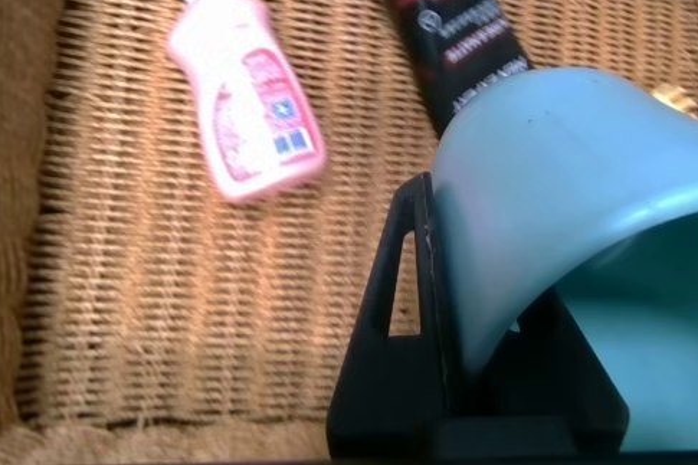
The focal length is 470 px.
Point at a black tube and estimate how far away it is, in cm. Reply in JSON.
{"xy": [449, 13], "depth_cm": 23.9}
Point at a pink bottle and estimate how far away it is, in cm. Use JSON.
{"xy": [243, 75], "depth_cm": 21.1}
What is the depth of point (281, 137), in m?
0.21
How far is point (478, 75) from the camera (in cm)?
25.4
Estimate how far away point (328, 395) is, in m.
0.24
